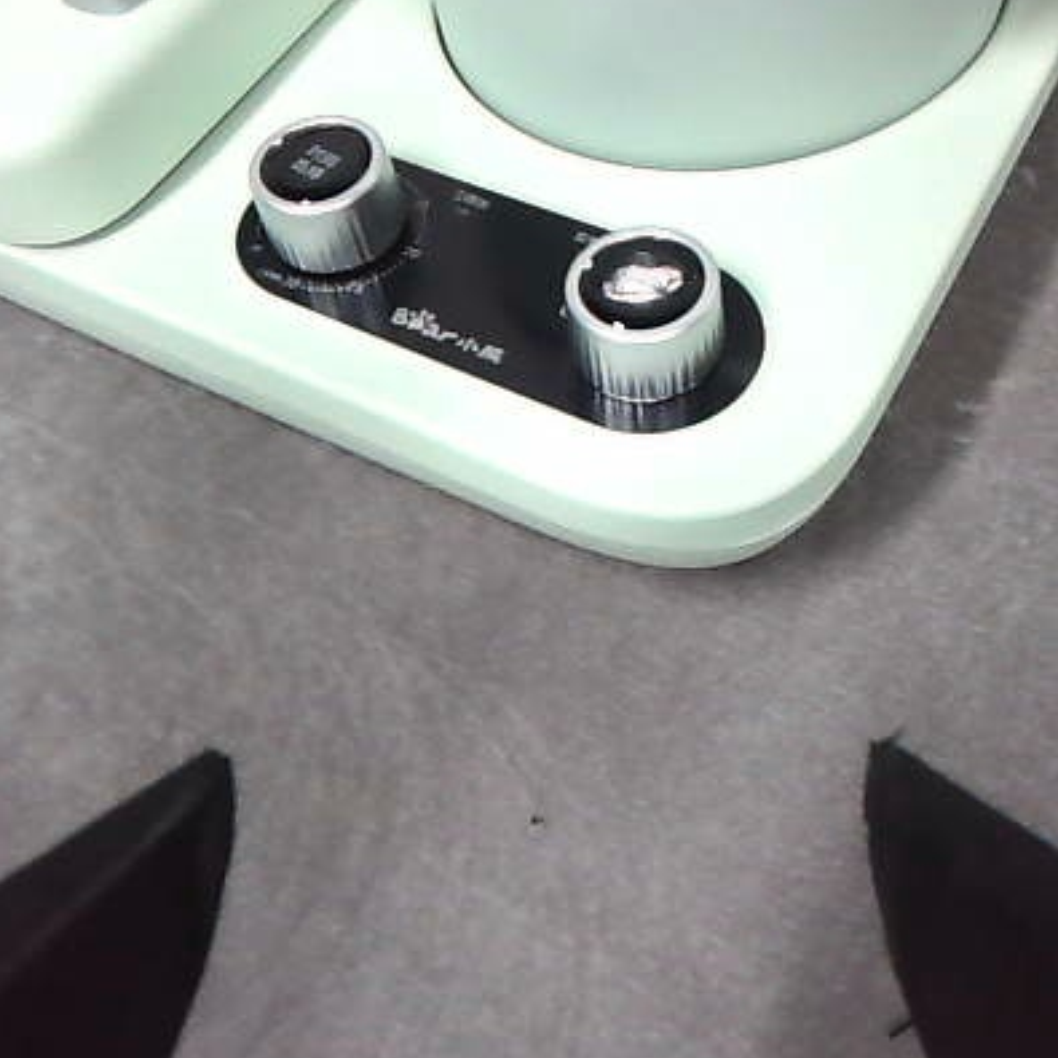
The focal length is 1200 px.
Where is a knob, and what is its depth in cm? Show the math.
Pixel: (325, 186)
Endpoints: (295, 123), (360, 267)
Size in the image = sqrt((360 - 295)**2 + (267 - 123)**2) = 158 px
True size ~ 3.8 cm
Depth = focal length * true size / size in the image = 1200 * 3.8 / 158 = 28.9 cm
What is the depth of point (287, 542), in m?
0.318
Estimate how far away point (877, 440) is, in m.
0.314
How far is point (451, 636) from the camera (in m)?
0.298
